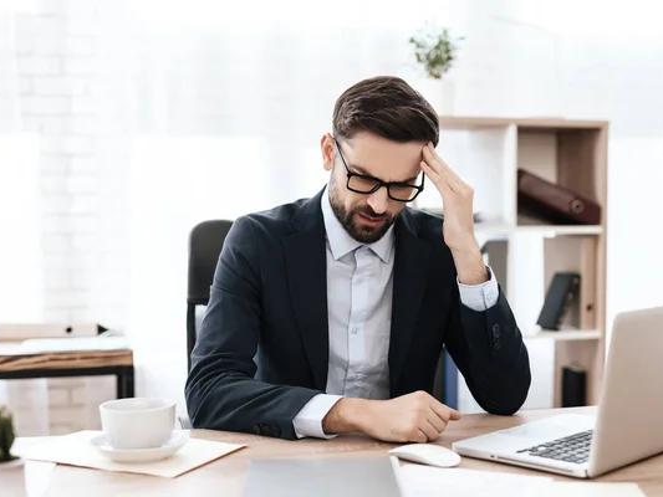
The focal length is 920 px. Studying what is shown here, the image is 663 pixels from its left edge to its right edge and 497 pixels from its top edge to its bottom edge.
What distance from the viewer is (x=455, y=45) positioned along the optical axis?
3250 mm

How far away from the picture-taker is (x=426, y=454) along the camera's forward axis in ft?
4.08

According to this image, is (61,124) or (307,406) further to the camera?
(61,124)

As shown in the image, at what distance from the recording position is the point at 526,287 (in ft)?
11.0

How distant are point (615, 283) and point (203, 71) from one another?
1.73m

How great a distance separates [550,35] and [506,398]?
6.87ft

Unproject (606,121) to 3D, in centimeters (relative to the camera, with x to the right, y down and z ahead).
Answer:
(93, -43, 309)

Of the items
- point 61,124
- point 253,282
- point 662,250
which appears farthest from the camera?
point 662,250

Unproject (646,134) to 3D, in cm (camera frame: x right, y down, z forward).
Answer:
(120, -43, 349)

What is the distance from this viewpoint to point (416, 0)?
127 inches

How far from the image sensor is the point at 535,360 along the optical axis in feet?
11.2

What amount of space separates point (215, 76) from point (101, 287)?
0.80 meters

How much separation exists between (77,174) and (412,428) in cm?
197

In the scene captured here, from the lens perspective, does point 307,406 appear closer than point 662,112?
Yes

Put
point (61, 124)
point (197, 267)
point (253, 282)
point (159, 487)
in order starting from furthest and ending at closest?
point (61, 124) > point (197, 267) > point (253, 282) > point (159, 487)

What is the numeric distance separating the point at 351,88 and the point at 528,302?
1.85 metres

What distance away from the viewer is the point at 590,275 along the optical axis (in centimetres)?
317

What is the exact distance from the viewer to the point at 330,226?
1.79 metres

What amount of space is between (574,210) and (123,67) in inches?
61.6

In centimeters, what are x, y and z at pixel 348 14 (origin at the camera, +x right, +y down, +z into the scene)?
(6, -81, 319)

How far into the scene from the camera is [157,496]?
1093 mm

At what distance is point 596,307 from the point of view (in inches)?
124

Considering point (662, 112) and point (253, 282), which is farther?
point (662, 112)
